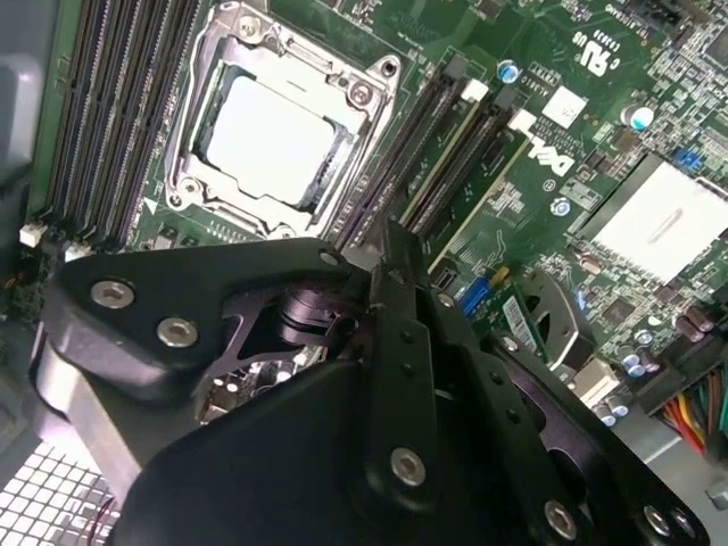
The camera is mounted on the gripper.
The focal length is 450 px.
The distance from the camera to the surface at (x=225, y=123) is 178 mm.
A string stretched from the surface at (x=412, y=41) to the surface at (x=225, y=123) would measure 78 mm.
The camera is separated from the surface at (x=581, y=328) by 152 mm.
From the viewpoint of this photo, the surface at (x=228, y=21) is 162 mm away.
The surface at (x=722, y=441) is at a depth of 194 mm.
